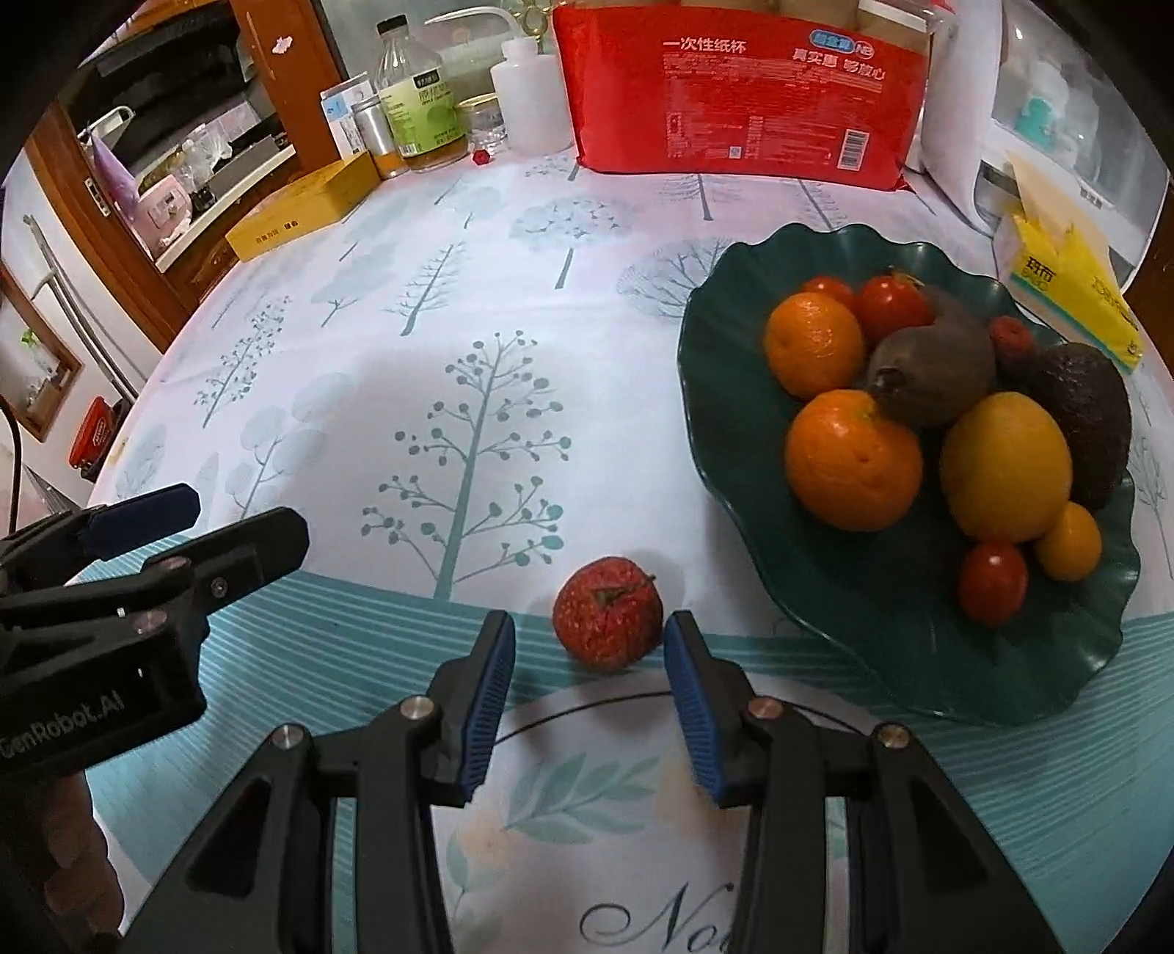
For the quickest grab of the dark green leaf-shaped plate at pixel <899, 624>, should the gripper parked at the right or left edge of the picture be used?
=> right
If this image were displayed mirrored, would the part of the dark green leaf-shaped plate at pixel <899, 624> show up on the left or right half?
=> left
